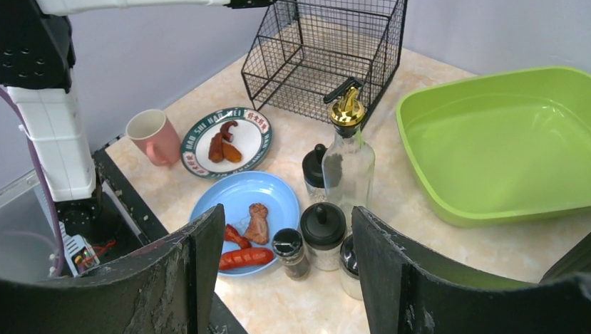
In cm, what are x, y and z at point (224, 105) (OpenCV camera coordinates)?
(-17.5, -15.0, 75.7)

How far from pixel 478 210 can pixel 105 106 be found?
842 millimetres

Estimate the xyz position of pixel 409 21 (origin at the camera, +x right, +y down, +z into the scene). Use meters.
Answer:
(0.273, -0.350, 0.735)

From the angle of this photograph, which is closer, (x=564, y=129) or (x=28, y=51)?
(x=28, y=51)

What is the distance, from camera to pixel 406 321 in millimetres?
78

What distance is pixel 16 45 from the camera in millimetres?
288

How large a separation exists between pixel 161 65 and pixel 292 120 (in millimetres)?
397

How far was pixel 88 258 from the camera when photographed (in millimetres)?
548

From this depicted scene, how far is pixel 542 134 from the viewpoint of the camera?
1.857ft

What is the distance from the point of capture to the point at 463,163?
0.56 m

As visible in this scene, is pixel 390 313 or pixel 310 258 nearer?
pixel 390 313

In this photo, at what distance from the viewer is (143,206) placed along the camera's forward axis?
0.61 meters

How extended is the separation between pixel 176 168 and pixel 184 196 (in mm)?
80

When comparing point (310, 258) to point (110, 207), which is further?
point (110, 207)

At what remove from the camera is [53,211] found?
1.543ft

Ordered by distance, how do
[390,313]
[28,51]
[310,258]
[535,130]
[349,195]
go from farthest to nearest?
[535,130] > [310,258] > [349,195] > [28,51] > [390,313]

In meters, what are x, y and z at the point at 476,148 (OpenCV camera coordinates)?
(0.337, -0.034, 0.570)

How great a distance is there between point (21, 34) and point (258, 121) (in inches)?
17.13

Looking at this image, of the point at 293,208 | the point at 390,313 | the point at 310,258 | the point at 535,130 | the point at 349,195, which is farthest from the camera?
the point at 535,130

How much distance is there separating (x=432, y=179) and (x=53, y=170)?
0.59 m

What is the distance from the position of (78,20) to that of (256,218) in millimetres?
555

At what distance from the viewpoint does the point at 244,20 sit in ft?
2.98

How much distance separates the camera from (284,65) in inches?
31.87
